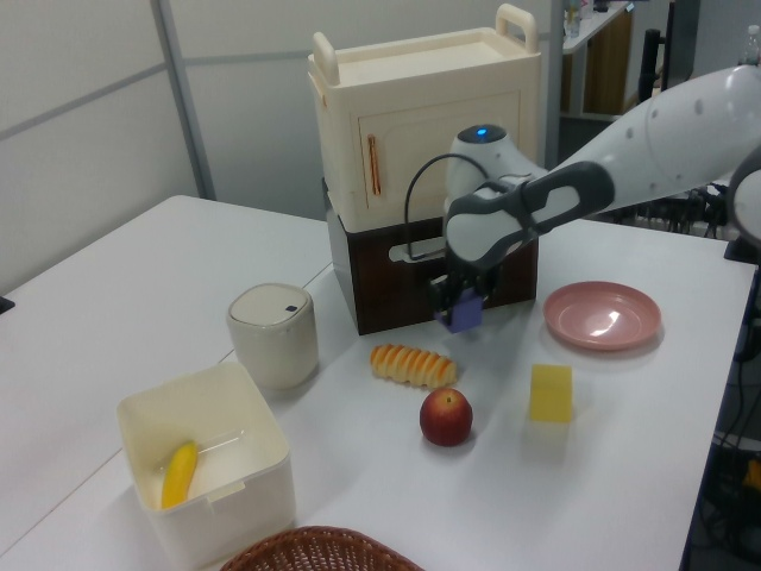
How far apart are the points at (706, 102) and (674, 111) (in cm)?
3.4
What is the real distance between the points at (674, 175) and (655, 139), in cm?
4.3
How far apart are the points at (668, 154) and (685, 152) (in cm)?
1.8
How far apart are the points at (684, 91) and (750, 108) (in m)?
0.073
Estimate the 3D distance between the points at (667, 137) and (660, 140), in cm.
0.9
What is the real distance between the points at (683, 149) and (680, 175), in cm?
3.4
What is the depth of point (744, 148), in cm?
70.0
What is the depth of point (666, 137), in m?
0.741
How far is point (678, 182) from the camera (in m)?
0.767
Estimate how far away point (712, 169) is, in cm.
73.4
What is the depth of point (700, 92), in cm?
71.5
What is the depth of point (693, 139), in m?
0.720
